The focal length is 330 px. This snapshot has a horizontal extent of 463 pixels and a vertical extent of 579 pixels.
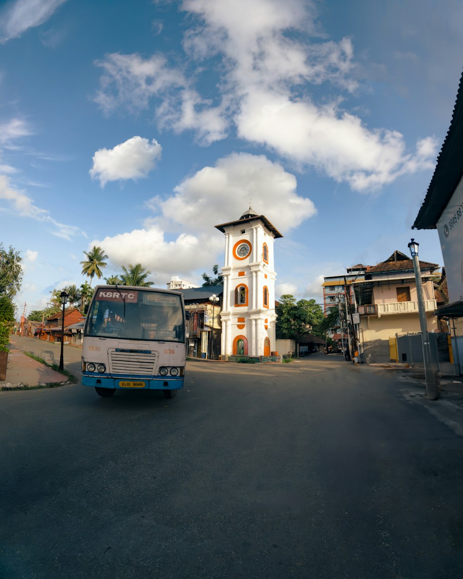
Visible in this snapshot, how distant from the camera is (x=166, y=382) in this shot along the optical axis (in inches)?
294

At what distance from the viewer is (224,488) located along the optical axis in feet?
12.5

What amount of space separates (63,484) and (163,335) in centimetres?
417

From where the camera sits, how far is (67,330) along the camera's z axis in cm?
4894

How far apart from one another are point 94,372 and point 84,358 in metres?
0.43

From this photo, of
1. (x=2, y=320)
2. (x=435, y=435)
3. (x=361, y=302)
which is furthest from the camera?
(x=361, y=302)

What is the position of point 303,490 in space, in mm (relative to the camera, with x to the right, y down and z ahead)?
(829, 2297, 3793)

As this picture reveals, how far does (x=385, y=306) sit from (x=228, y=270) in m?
17.1

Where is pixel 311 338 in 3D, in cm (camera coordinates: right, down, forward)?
(1492, 916, 6156)

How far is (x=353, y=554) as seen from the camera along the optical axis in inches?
104

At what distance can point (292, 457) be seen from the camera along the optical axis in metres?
4.83

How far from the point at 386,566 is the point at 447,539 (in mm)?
723

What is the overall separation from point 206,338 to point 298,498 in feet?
117

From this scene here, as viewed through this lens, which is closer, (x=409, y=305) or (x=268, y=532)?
(x=268, y=532)

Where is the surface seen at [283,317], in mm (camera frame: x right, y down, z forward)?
(6808, 3633, 43719)

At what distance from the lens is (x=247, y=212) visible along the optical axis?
40.7 metres

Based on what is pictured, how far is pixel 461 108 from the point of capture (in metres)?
5.86

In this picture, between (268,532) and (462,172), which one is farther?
(462,172)

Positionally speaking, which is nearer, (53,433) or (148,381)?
(53,433)

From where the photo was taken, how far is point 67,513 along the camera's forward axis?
3186 millimetres

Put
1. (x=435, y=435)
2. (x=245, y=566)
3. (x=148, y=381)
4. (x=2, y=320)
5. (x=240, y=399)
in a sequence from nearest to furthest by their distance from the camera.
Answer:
(x=245, y=566) < (x=435, y=435) < (x=148, y=381) < (x=240, y=399) < (x=2, y=320)

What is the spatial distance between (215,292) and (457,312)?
3154 centimetres

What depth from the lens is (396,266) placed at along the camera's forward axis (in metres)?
32.7
